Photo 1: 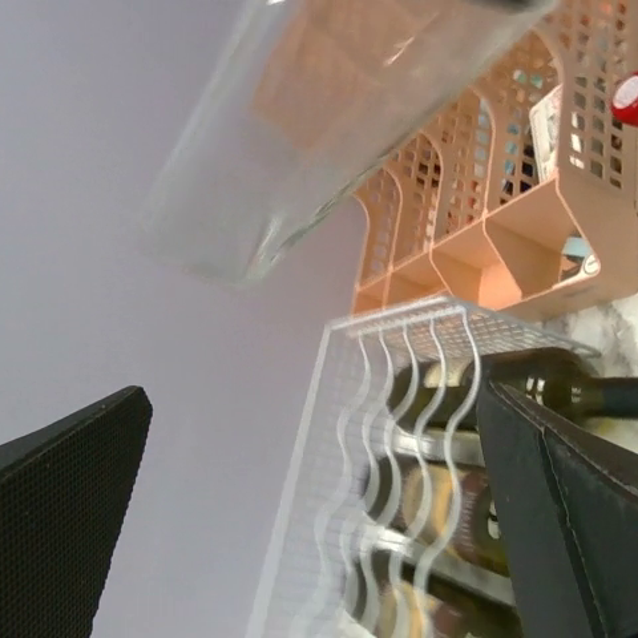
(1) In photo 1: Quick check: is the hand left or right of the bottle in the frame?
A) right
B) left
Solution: B
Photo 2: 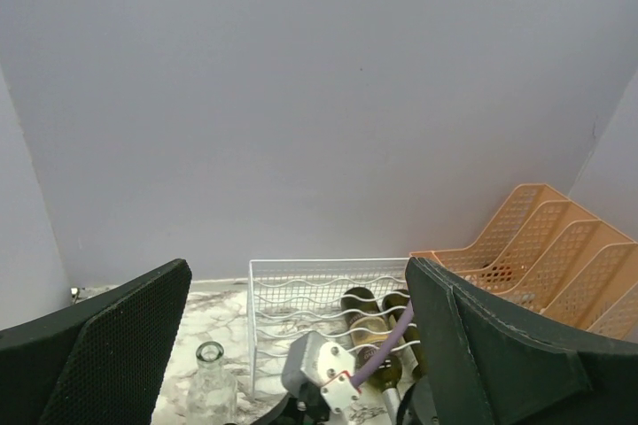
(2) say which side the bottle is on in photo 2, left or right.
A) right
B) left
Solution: B
